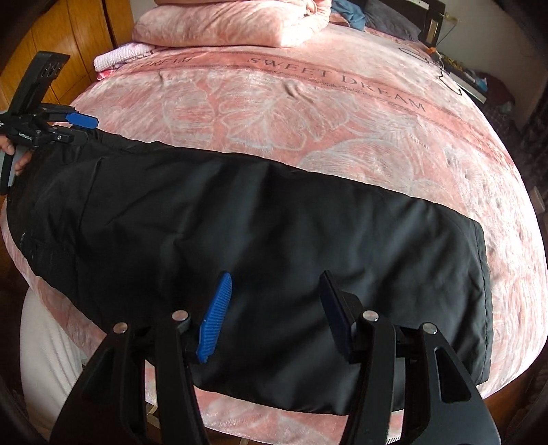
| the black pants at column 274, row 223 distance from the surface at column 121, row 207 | 14.3 centimetres. |
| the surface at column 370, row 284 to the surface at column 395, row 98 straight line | 39.4 centimetres. |
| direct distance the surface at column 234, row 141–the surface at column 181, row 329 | 22.5 centimetres. |
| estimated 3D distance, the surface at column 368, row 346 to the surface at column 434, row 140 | 38.4 centimetres. |
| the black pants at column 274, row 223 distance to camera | 16.6 centimetres. |
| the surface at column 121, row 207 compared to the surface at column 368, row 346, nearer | The surface at column 368, row 346. |
